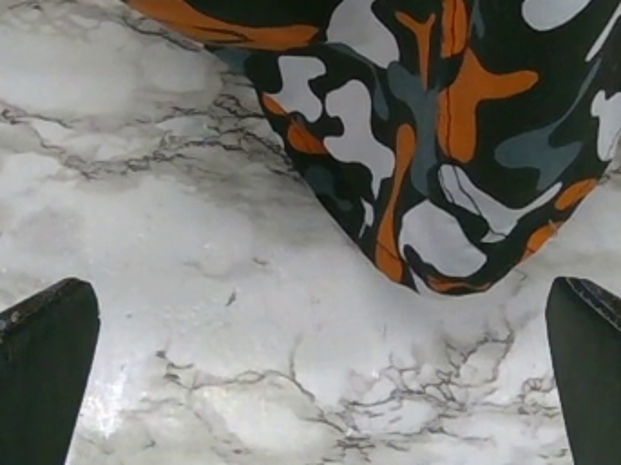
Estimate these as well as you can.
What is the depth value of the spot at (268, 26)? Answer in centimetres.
23.3
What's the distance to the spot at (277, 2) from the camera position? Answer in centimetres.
22.3
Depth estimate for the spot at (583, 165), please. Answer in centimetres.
20.1
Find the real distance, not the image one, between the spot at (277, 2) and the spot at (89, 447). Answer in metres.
0.187
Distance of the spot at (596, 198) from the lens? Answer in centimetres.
35.5
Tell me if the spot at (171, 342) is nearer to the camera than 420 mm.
Yes.
